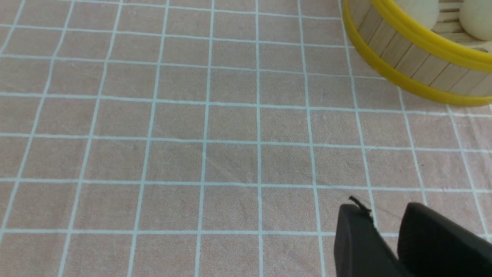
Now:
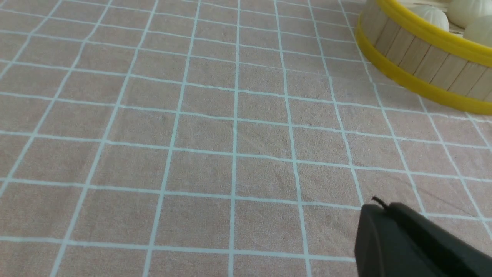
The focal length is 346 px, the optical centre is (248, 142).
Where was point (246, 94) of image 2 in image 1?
[217, 107]
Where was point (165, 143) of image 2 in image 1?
[137, 177]
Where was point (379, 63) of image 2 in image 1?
[362, 50]
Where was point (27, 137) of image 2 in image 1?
[13, 182]
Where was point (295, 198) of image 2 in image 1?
[256, 228]
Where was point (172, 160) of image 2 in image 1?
[143, 196]
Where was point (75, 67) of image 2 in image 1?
[47, 93]
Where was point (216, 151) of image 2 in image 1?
[185, 182]
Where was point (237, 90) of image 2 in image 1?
[208, 104]
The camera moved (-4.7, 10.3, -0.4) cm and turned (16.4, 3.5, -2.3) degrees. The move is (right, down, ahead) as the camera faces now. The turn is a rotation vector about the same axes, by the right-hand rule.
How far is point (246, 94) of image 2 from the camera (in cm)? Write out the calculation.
Same point in image 1: (217, 107)
Lens distortion: small
Corrected for the turn = (217, 107) rotated by (-16.4, -3.5, 2.3) degrees = (194, 205)
Disparity in y = 205 - 94 = 111 px
Pixels from centre = 205 - 142 = 63 px
Depth = (focal length · move down - pixels from centre · move ahead) / disparity = (346 · 10.3 - 63 · (-0.4)) / 111 = (3563.8 - (-25.2)) / 111 = 3589 / 111 = 32.3 cm
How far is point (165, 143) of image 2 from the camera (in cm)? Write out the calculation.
Same point in image 1: (137, 177)
Lens distortion: small
Corrected for the turn = (137, 177) rotated by (-16.4, -3.5, 2.3) degrees = (100, 280)
Disparity in y = 280 - 143 = 137 px
Pixels from centre = 280 - 142 = 138 px
Depth = (focal length · move down - pixels from centre · move ahead) / disparity = (346 · 10.3 - 138 · (-0.4)) / 137 = (3563.8 - (-55.2)) / 137 = 3619 / 137 = 26.4 cm
